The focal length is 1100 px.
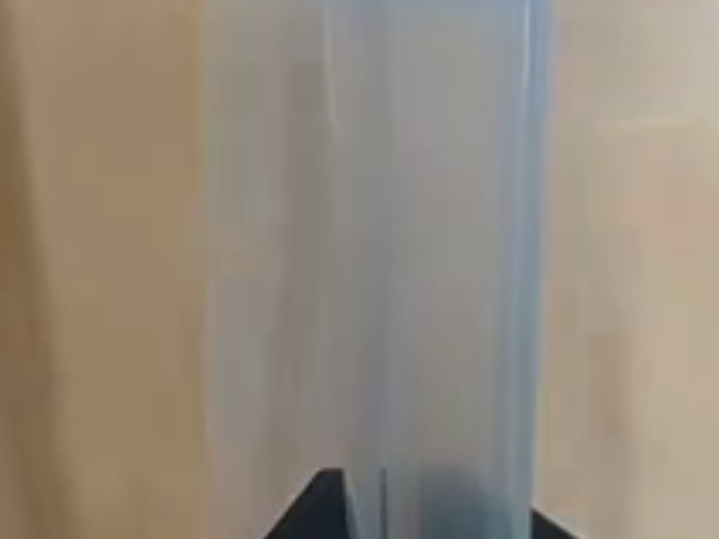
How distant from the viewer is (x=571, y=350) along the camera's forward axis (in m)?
0.348

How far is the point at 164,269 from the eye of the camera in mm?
293

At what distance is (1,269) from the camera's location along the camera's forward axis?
27.5 cm

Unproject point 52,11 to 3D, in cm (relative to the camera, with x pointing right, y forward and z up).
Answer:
(-7.6, 27.0, 6.3)

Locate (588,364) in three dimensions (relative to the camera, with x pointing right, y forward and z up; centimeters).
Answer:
(7.2, 35.2, -3.1)

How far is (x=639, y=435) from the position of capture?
0.365 m

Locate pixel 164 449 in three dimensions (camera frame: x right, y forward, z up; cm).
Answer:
(-5.4, 30.0, -5.0)

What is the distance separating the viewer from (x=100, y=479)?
0.294 m

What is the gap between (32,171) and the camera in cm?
27.5

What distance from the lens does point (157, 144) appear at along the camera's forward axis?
0.286 meters

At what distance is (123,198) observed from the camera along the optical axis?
0.934ft

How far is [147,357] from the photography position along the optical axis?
0.294 m
